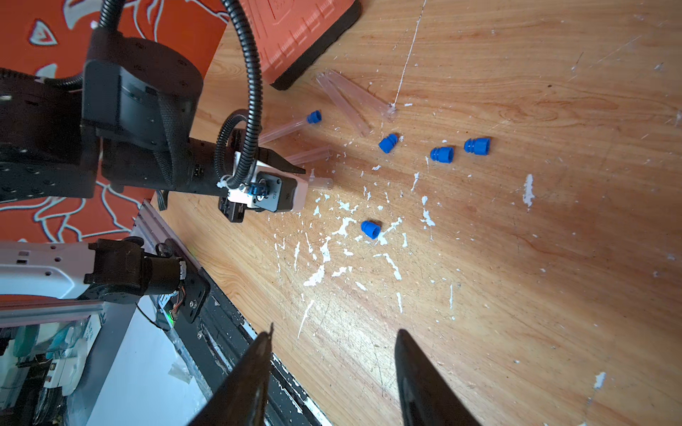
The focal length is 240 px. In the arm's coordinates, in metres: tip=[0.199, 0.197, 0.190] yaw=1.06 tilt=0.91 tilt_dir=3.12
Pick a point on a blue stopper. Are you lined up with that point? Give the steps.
Blue stopper: pixel (370, 228)
Spot straight below the gripper: (425, 311)
Error right in the picture ≈ -0.051 m
Error up in the picture ≈ 0.083 m
Picture right, in the arm's axes = (cos(yaw), sin(yaw)) = (cos(1.06), sin(1.06)) = (0.489, 0.872)
Picture up, in the arm's axes = (-sin(yaw), cos(yaw)) = (-0.872, 0.489)
Move = error right × picture right + error up × picture up = -0.051 × (0.489, 0.872) + 0.083 × (-0.872, 0.489) = (-0.097, -0.004) m
New position = tip + move = (0.199, 0.197) + (-0.097, -0.004) = (0.102, 0.193) m
Distance to move = √((-0.097)² + (-0.004)²) = 0.097 m
Lined up (within 0.02 m)? 0.097 ≥ 0.02, so no
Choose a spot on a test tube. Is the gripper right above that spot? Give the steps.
Test tube: pixel (353, 117)
Spot straight below the gripper: (425, 311)
Error right in the picture ≈ -0.073 m
Error up in the picture ≈ 0.238 m
Picture right, in the arm's axes = (cos(yaw), sin(yaw)) = (cos(1.06), sin(1.06)) = (0.489, 0.872)
Picture up, in the arm's axes = (-sin(yaw), cos(yaw)) = (-0.872, 0.489)
Move = error right × picture right + error up × picture up = -0.073 × (0.489, 0.872) + 0.238 × (-0.872, 0.489) = (-0.243, 0.053) m
New position = tip + move = (0.199, 0.197) + (-0.243, 0.053) = (-0.044, 0.250) m
Distance to move = √((-0.243)² + 0.053²) = 0.249 m
Lined up (within 0.02 m)? 0.249 ≥ 0.02, so no
